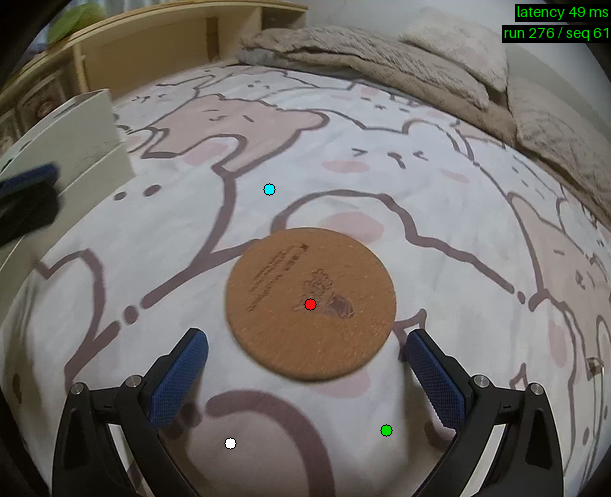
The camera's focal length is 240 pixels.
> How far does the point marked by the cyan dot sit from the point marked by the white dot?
7 inches
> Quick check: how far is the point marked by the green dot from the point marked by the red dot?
3 inches
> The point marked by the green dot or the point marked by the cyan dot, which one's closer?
the point marked by the green dot
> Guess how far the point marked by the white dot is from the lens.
3 inches
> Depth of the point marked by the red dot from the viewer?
5 inches
